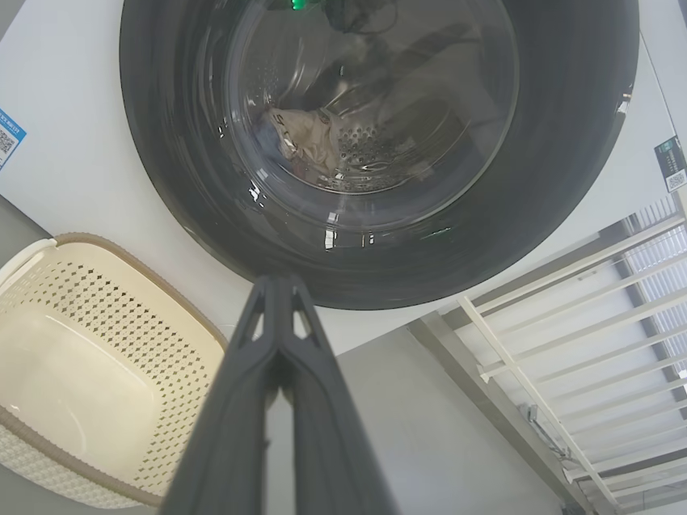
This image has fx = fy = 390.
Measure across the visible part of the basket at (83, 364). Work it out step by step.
Actual span: about 24.9 cm
Edges: (29, 480), (133, 258)
Span in pixels = sqrt((133 - 29)^2 + (480 - 258)^2) = 245 px
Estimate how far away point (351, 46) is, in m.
0.416
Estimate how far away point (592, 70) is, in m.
0.336
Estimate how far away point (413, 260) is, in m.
0.469
